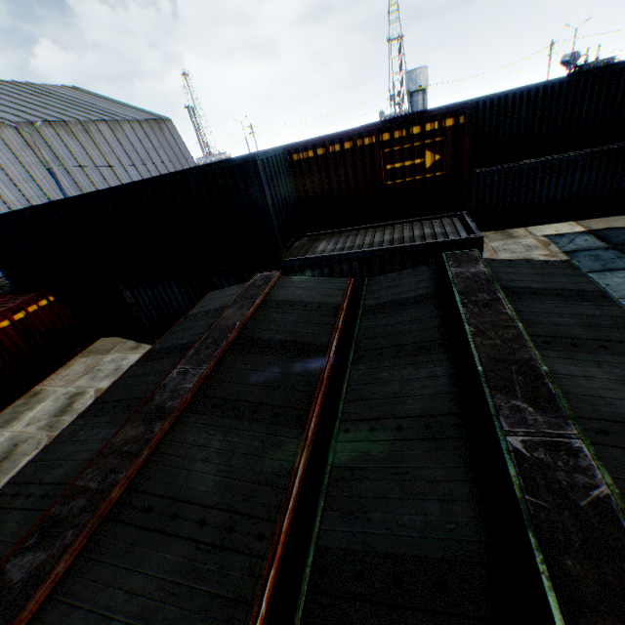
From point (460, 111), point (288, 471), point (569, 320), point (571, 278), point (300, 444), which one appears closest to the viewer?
point (288, 471)

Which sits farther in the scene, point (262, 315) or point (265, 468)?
point (262, 315)

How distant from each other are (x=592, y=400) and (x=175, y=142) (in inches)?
1777

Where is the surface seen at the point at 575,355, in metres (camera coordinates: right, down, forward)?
(2.62, 0.43, 3.11)

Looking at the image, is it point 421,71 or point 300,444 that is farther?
point 421,71

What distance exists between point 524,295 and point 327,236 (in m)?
7.74

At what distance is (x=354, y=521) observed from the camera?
2.31 metres

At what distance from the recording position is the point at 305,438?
122 inches

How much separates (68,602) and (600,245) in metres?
17.3

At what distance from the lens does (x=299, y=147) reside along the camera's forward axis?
10.2 m

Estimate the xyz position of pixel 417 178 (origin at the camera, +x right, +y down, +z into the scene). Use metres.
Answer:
(3.32, -4.25, 9.88)

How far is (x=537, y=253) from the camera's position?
42.4 ft

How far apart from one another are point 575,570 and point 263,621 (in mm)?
1852

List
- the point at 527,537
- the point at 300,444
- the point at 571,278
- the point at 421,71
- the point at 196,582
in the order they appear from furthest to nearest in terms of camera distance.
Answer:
the point at 421,71 > the point at 571,278 > the point at 300,444 > the point at 196,582 > the point at 527,537

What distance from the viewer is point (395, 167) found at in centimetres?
987

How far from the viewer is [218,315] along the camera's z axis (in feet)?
18.3

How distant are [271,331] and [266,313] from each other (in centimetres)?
55

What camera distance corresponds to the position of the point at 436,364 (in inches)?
134

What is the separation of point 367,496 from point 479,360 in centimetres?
163

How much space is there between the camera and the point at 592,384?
279cm

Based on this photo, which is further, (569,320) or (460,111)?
(460,111)

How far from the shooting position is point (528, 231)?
15.0 metres

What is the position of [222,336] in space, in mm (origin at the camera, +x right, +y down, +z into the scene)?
(-1302, 345, 4504)
